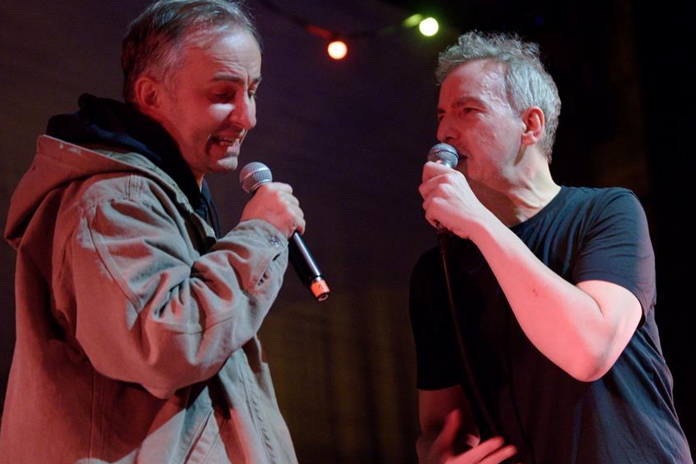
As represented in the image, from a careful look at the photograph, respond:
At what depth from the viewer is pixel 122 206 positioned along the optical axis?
1837 mm

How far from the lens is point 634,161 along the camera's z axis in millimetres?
2499

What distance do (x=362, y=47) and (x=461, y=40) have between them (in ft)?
0.82

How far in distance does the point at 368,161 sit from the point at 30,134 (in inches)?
32.6

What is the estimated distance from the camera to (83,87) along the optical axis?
2.40 m

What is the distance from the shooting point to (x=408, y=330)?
243 cm

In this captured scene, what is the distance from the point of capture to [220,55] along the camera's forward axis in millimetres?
2133

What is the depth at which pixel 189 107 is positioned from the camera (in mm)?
2117

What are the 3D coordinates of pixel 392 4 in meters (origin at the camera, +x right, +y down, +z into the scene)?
(0.11, -0.59, 2.56)

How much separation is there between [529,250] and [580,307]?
0.17m

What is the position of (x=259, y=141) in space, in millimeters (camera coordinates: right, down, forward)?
(-218, -223, 2434)

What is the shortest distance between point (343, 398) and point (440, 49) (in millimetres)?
912

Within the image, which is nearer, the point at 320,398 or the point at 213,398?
the point at 213,398

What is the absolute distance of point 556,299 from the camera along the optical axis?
2.07m

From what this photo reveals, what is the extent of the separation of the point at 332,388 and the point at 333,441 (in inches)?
4.9

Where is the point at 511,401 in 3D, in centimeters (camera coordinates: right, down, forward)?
(37, 38, 222)

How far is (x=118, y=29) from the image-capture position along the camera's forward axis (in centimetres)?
241

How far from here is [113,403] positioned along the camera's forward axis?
185 cm

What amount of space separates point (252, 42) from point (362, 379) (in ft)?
2.80

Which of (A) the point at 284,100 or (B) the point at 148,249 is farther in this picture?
(A) the point at 284,100

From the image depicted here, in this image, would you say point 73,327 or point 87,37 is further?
point 87,37
